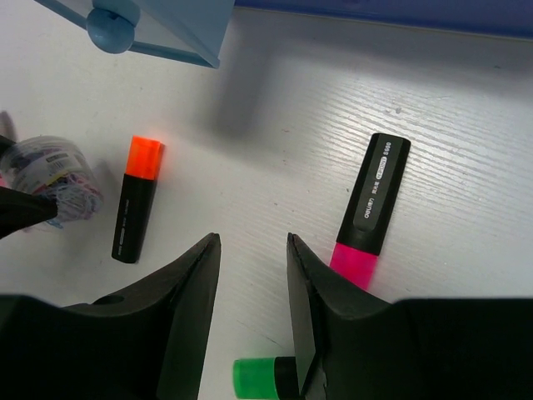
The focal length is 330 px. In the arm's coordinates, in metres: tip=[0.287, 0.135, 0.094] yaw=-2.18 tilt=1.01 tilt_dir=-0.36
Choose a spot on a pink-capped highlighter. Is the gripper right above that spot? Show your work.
Pink-capped highlighter: pixel (367, 217)
Going straight down, the gripper lands at: (301, 237)
Gap right in the picture ≈ 0.045 m
Gap up in the picture ≈ 0.013 m
Picture right, in the arm's axes = (cos(yaw), sin(yaw)) = (cos(-2.18), sin(-2.18)) = (-0.572, -0.820)
Picture up, in the arm's axes = (-sin(yaw), cos(yaw)) = (0.820, -0.572)
Move = gap right × picture right + gap up × picture up = 0.045 × (-0.572, -0.820) + 0.013 × (0.820, -0.572) = (-0.015, -0.044) m
New position = tip + move = (0.287, 0.135) + (-0.015, -0.044) = (0.272, 0.091) m
Distance to move = √((-0.015)² + (-0.044)²) = 0.046 m
Lined up (within 0.02 m)? 0.046 ≥ 0.02, so no
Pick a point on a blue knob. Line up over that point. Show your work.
Blue knob: pixel (112, 32)
Going straight down, the gripper lands at: (301, 237)
Gap right in the picture ≈ -0.048 m
Gap up in the picture ≈ 0.088 m
Picture right, in the arm's axes = (cos(yaw), sin(yaw)) = (cos(-2.18), sin(-2.18)) = (-0.572, -0.820)
Picture up, in the arm's axes = (-sin(yaw), cos(yaw)) = (0.820, -0.572)
Move = gap right × picture right + gap up × picture up = -0.048 × (-0.572, -0.820) + 0.088 × (0.820, -0.572) = (0.100, -0.011) m
New position = tip + move = (0.287, 0.135) + (0.100, -0.011) = (0.387, 0.124) m
Distance to move = √(0.100² + (-0.011)²) = 0.101 m
Lined up before the move (within 0.02 m)? 0.101 ≥ 0.02, so no
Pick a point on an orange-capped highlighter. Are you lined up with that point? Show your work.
Orange-capped highlighter: pixel (143, 166)
Going straight down, the gripper lands at: (301, 237)
Gap right in the picture ≈ -0.127 m
Gap up in the picture ≈ 0.056 m
Picture right, in the arm's axes = (cos(yaw), sin(yaw)) = (cos(-2.18), sin(-2.18)) = (-0.572, -0.820)
Picture up, in the arm's axes = (-sin(yaw), cos(yaw)) = (0.820, -0.572)
Move = gap right × picture right + gap up × picture up = -0.127 × (-0.572, -0.820) + 0.056 × (0.820, -0.572) = (0.119, 0.072) m
New position = tip + move = (0.287, 0.135) + (0.119, 0.072) = (0.406, 0.207) m
Distance to move = √(0.119² + 0.072²) = 0.139 m
Lined up (within 0.02 m)? 0.139 ≥ 0.02, so no
